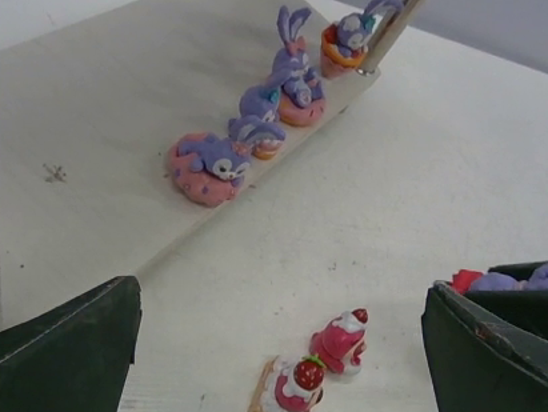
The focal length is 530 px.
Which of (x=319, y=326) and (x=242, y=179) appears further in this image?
(x=319, y=326)

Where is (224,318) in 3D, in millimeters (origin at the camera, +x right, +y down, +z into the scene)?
(-40, 93, 431)

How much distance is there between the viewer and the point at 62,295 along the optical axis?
327 mm

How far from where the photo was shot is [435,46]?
0.809 metres

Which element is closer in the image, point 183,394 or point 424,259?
point 183,394

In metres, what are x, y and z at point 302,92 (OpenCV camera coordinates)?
(0.025, -0.100, 0.468)

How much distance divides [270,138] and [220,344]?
0.561 ft

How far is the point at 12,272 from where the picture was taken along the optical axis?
1.060ft

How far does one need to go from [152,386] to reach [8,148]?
0.638 ft

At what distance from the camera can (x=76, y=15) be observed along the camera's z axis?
0.548 m

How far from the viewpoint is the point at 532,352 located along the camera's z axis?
9.0cm

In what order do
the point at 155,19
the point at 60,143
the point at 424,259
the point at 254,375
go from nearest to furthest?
1. the point at 60,143
2. the point at 254,375
3. the point at 155,19
4. the point at 424,259

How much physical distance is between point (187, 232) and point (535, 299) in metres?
0.239

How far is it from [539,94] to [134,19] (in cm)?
68.9

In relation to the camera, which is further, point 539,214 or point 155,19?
point 539,214

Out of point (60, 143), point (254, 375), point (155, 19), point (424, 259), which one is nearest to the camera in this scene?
point (60, 143)

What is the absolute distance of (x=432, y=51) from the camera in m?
0.798

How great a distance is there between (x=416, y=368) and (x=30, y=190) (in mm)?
358

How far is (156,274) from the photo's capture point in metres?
0.429

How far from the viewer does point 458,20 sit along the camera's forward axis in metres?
0.835

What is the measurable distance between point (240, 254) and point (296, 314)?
73mm

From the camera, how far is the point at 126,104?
0.427 metres

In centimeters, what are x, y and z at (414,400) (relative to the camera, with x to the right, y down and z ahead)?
(12.6, 17.5, 45.7)
